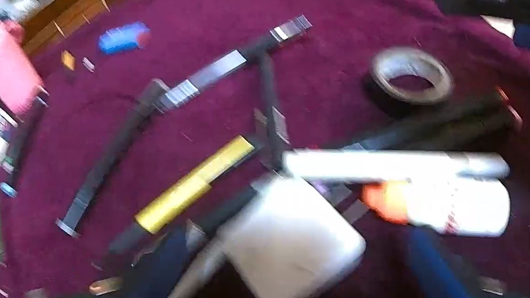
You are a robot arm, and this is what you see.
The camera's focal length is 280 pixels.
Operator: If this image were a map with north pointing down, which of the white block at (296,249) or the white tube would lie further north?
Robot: The white block
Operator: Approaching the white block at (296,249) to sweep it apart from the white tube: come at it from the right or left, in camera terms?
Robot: Right
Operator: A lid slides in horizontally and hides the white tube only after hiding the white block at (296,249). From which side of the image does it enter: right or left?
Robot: Left
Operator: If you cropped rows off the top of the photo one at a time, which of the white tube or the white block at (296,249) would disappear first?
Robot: The white tube
